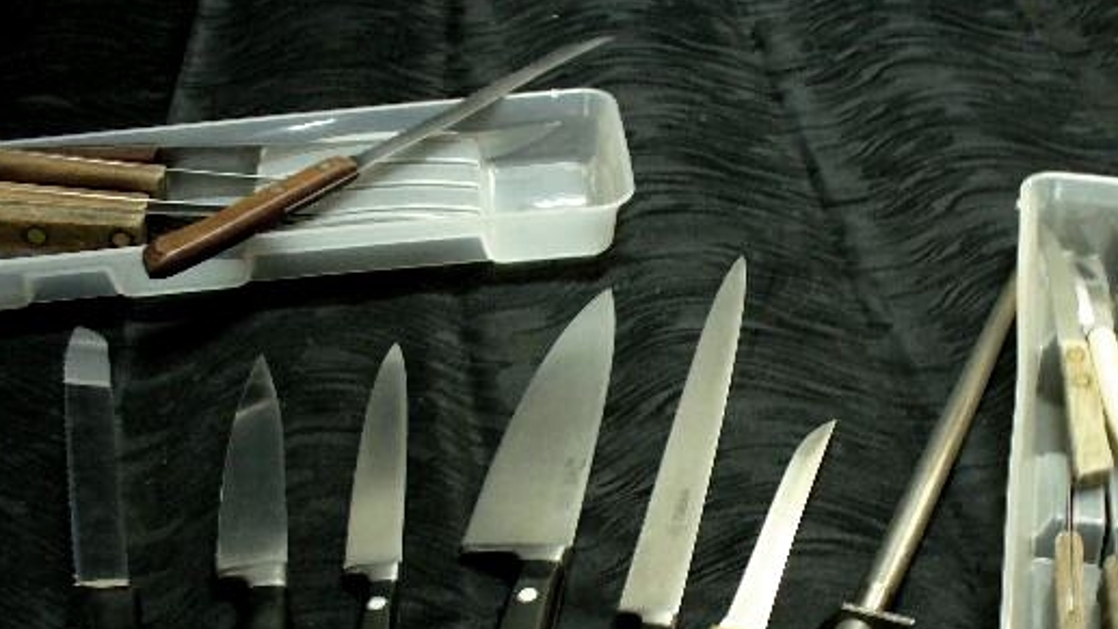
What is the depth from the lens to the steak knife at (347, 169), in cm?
77.8
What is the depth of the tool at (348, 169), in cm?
77.8
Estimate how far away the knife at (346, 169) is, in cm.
77.8
